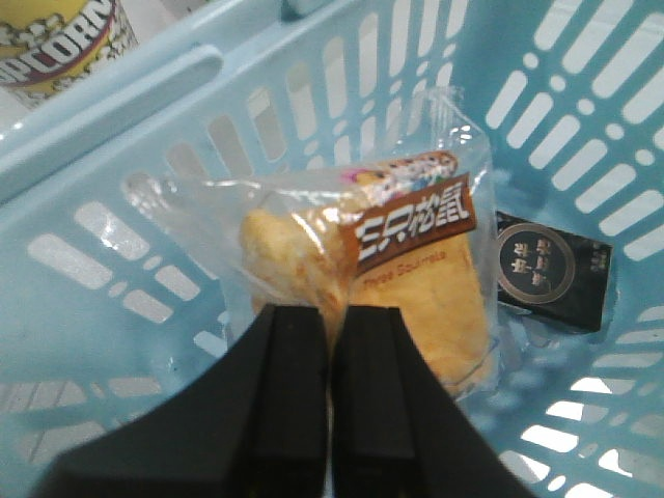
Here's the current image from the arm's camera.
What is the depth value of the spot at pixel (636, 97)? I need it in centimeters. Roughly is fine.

About 24 centimeters from the camera.

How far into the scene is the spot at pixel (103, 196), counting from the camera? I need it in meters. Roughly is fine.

0.19 meters.

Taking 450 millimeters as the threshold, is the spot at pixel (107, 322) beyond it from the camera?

no

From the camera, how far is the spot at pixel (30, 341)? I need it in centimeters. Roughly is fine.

About 19 centimeters.

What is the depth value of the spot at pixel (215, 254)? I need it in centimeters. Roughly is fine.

It's about 15 centimeters away.

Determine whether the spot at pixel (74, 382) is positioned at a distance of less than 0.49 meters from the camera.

yes

